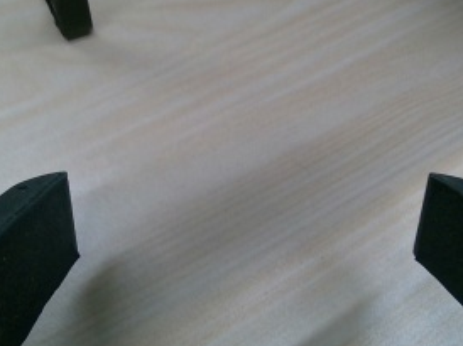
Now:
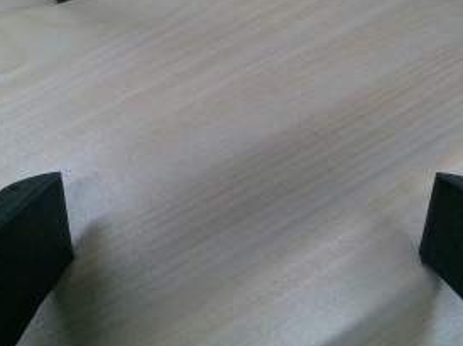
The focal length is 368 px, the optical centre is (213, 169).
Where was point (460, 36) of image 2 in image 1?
[417, 84]
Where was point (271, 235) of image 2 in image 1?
[262, 251]
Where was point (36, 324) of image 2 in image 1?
[50, 332]
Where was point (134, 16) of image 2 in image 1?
[138, 56]
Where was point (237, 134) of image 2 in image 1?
[231, 162]
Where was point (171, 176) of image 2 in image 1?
[173, 199]
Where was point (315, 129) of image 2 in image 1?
[298, 159]
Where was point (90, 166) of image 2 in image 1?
[99, 188]
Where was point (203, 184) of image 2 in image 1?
[202, 206]
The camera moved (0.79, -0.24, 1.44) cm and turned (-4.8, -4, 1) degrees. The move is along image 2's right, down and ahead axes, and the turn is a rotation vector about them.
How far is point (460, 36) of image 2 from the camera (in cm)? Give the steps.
Same point in image 1: (417, 84)
Lens distortion: small
Corrected for the turn = (417, 84) rotated by (4.8, 4, -1) degrees = (456, 42)
Disparity in y = 42 − 36 = 6 px, too small to triangulate
Depth ≈ 13.4 cm
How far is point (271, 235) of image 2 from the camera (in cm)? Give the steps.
Same point in image 1: (262, 251)
Lens distortion: small
Corrected for the turn = (262, 251) rotated by (4.8, 4, -1) degrees = (289, 219)
Disparity in x = 289 − 271 = 18 px
Pixels from centre = 289 − 213 = 76 px
Depth = (focal length × move right − pixels from centre × move ahead) / disparity = (368 × 0.79 − 76 × 1.44) / 18 = (290.72 − 109.44) / 18 = 181.28 / 18 = 10.1 cm
